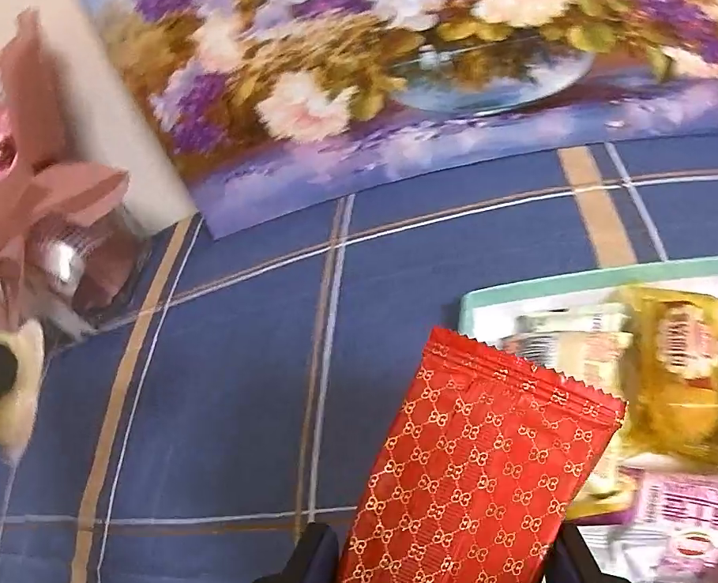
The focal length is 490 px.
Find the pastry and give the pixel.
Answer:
[13, 414]

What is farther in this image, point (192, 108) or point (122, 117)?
point (122, 117)

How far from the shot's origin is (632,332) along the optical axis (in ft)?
0.72

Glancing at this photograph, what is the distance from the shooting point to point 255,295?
419 millimetres

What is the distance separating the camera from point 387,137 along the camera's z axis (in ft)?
1.38

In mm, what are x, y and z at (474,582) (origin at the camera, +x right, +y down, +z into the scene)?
(25, 66, 94)

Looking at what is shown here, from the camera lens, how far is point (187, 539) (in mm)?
287

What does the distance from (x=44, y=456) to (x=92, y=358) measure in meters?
0.12

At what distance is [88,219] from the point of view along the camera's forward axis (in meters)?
0.37

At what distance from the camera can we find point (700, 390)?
17.0cm

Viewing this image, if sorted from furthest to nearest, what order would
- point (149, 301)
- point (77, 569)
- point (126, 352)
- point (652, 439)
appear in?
point (149, 301), point (126, 352), point (77, 569), point (652, 439)

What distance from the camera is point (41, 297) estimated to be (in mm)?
436

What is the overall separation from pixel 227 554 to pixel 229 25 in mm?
411

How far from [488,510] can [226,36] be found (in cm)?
41.9

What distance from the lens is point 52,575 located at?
0.32 meters

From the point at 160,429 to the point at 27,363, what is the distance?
10.29 inches

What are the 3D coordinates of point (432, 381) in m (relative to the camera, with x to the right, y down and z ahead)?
(0.020, 0.025, 0.130)

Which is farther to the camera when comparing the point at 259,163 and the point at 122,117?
the point at 122,117
